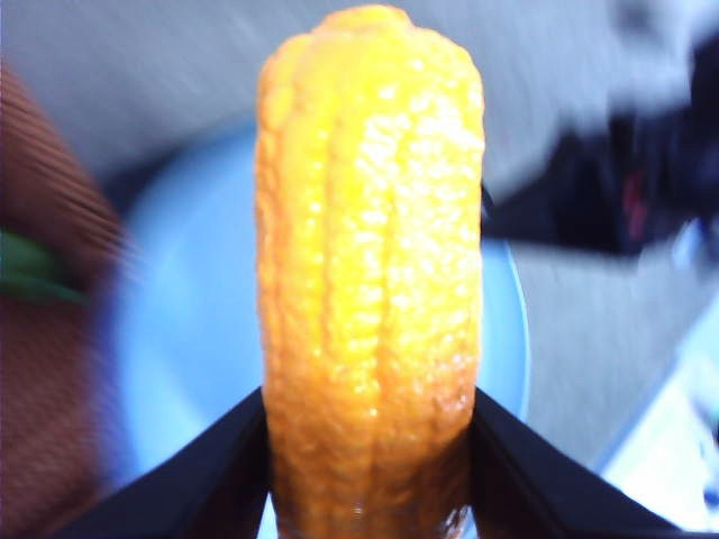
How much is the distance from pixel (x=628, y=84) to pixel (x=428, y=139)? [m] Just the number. 0.645
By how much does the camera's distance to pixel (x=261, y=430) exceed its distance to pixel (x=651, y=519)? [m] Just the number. 0.033
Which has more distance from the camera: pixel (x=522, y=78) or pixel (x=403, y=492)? pixel (x=522, y=78)
